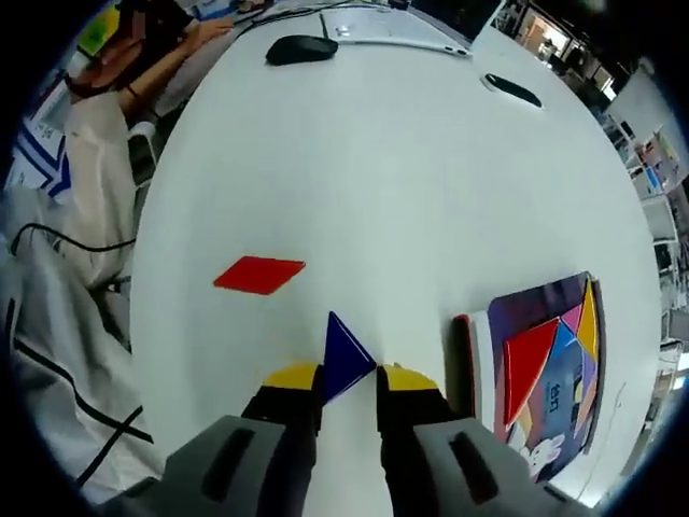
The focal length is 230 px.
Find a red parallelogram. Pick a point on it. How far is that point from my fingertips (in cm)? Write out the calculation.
Where the fingertips would meet: pixel (367, 352), depth ≈ 12.8 cm
Red parallelogram: pixel (258, 274), depth ≈ 13.7 cm
Forward = object depth - fingertip depth = 13.7 - 12.8 = 0.9 cm
Right of the fingertips ≈ -6.8 cm
Down from the fingertips ≈ -4.6 cm
Distance = √(forward² + right² + down²) = √(0.9² + (-6.8)² + (-4.6)²) = 8.3 cm
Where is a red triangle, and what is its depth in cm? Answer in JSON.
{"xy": [528, 361], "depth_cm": 10.2}
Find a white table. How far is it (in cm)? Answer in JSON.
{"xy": [365, 183], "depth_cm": 15.5}
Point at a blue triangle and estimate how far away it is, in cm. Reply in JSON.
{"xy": [347, 366], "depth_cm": 12.1}
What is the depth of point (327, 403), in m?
0.115
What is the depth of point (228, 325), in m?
0.127
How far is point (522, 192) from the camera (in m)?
0.159
